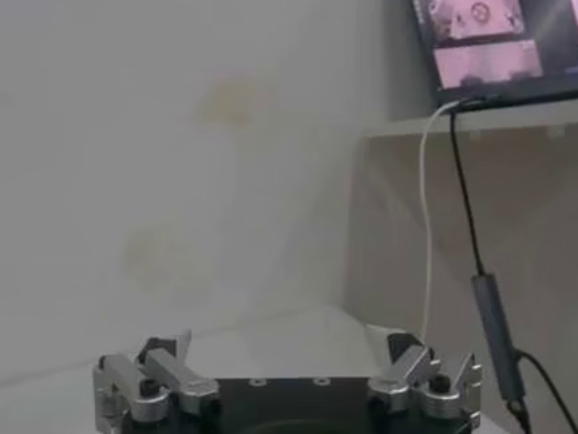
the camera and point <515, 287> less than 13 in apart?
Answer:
no
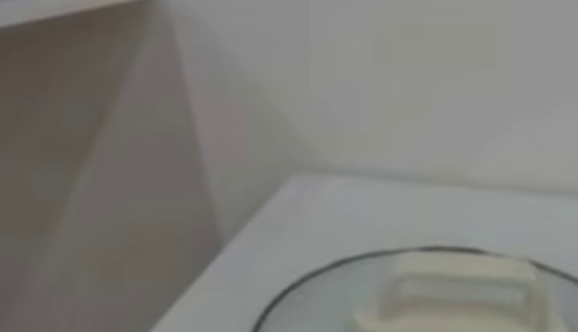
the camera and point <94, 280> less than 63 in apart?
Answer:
yes
